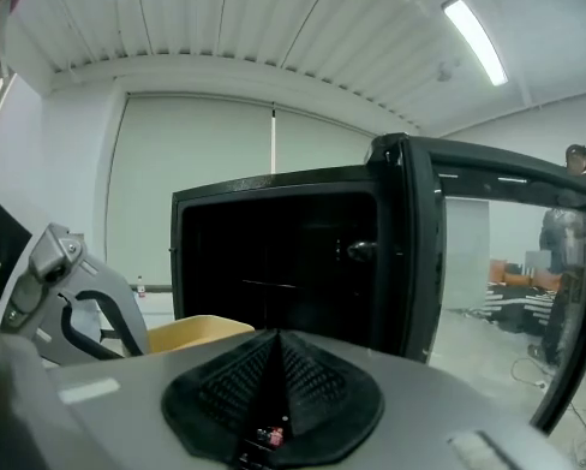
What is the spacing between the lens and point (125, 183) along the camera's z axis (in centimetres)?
136.6

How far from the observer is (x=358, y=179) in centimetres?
20.1

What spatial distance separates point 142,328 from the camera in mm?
120

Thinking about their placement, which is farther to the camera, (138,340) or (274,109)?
(274,109)

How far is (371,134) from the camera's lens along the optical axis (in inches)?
104.80

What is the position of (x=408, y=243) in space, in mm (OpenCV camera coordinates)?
(92, 6, 132)

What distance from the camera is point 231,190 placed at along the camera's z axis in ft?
0.842

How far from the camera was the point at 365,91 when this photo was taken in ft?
6.988

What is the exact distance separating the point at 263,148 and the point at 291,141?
1.224 ft

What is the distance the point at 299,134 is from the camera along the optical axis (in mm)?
2128

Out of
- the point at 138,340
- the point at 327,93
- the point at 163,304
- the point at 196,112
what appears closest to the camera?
the point at 138,340

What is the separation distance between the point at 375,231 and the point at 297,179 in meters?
0.114

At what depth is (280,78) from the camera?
1727mm

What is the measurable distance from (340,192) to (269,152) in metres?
2.012

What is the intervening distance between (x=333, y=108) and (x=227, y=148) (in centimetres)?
151.8

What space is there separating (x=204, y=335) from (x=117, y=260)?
192.9 centimetres

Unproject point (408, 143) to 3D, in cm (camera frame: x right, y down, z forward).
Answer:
(9.5, -7.5, 12.8)

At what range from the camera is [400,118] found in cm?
258.2

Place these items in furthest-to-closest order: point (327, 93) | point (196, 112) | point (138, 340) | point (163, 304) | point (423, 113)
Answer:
point (423, 113) → point (327, 93) → point (196, 112) → point (163, 304) → point (138, 340)

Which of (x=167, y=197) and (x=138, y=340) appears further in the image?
(x=167, y=197)

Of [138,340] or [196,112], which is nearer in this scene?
[138,340]

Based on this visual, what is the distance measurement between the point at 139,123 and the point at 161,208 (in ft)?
3.386

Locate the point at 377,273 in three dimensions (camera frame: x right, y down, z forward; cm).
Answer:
(9.6, 4.3, 19.3)
